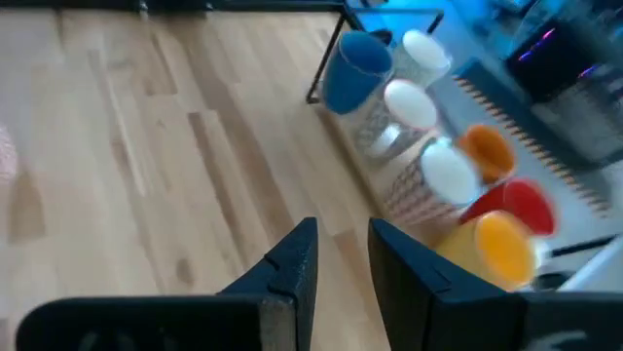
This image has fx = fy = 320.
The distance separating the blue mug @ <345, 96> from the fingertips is 377 mm.
